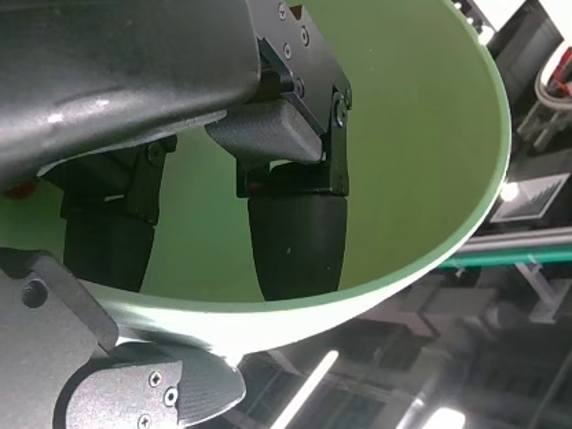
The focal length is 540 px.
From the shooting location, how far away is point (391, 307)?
4.706 metres

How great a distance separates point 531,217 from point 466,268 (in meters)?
0.634

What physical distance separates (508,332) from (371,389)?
119.7cm

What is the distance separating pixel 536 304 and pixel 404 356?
1110 mm

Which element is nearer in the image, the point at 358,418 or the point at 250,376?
the point at 358,418

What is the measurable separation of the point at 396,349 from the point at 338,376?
62.8cm

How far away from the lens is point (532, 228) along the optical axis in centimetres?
405.2

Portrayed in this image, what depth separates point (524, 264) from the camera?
3.849 m

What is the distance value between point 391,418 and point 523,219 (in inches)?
70.46

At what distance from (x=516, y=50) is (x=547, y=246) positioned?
2.956 meters

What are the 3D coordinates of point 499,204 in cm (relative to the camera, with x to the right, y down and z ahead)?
(176.6, -8.2, 448.9)

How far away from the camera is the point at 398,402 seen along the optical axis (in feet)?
12.832

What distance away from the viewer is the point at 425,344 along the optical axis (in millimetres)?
4378

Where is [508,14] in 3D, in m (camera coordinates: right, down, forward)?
(0.469, -0.422, 1.159)

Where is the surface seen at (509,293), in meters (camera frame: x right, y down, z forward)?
(1.634, 0.581, 3.942)

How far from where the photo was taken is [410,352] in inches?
174.63

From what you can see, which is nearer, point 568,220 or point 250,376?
point 568,220

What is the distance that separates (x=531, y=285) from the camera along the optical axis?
3.951 metres

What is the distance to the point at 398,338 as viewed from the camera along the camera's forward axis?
465.1 cm

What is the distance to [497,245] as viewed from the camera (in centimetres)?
384.4
